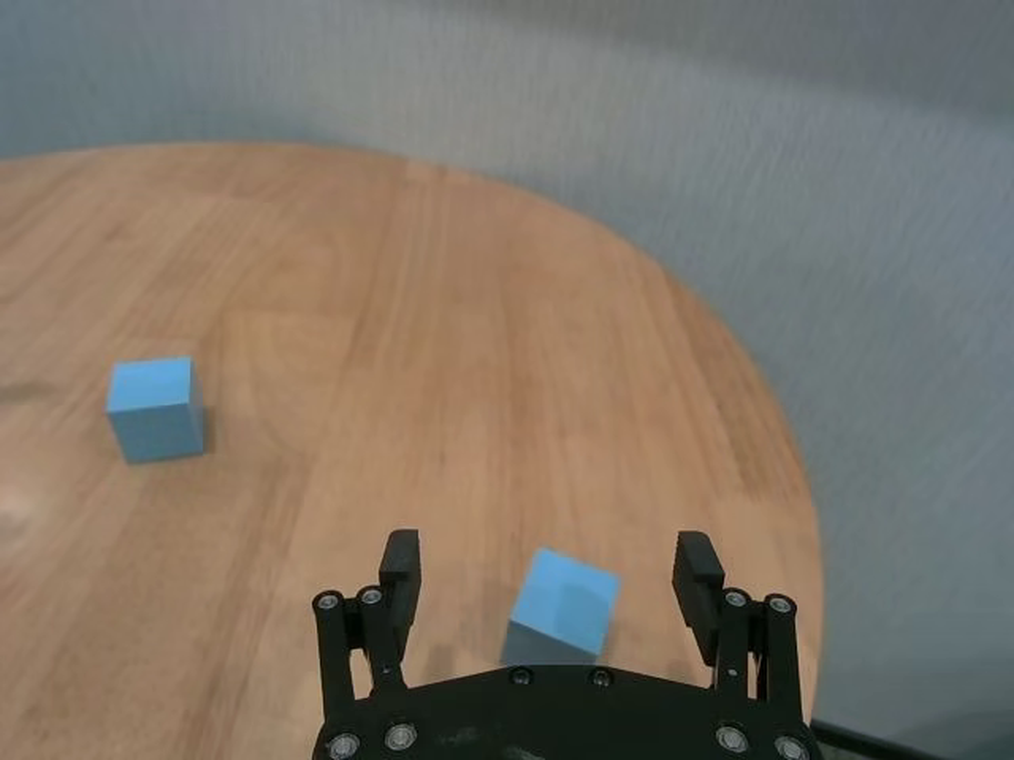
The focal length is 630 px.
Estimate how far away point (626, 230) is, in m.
0.530
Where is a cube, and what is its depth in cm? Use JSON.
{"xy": [152, 402], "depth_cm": 24.7}
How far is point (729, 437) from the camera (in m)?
0.315
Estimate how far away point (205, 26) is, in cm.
51.0
